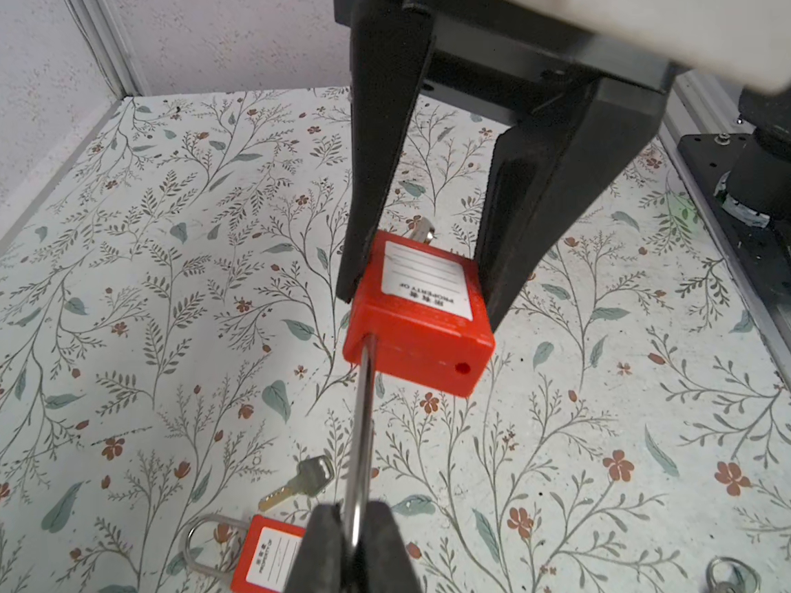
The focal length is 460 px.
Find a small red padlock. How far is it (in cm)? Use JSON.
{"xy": [419, 303], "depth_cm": 12.9}
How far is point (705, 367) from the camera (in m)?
0.329
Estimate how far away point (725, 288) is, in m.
0.369
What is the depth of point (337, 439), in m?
0.328
